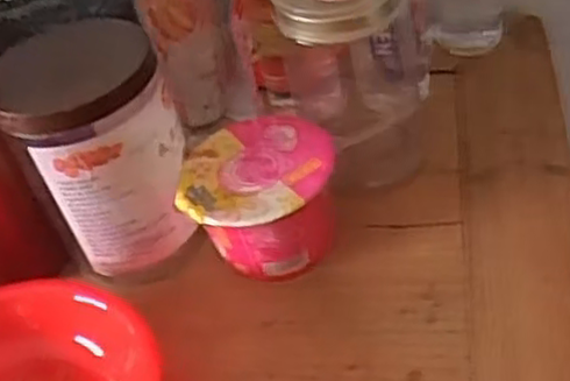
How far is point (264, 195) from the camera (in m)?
0.497
